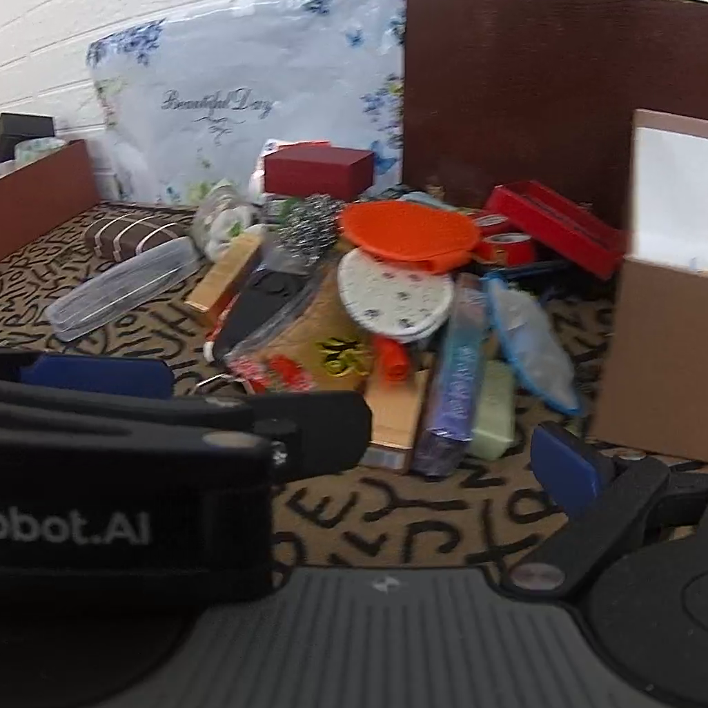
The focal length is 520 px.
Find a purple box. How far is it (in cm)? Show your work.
Position in the image: (456, 379)
Opposite edges: (435, 373), (481, 384)
Span in pixels = sqrt((481 - 435)**2 + (384 - 373)**2) = 47 px
True span ~ 2.6 cm
Distance from the camera = focal length * true span / span in pixels = 520 * 2.6 / 47 = 28.8 cm
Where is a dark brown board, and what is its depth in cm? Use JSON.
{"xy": [628, 83], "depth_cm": 38.2}
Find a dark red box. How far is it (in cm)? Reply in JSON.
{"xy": [318, 169], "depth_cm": 40.2}
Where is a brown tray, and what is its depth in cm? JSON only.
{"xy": [21, 207], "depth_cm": 57.0}
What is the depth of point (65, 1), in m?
0.57
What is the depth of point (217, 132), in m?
0.58
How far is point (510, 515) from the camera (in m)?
0.23
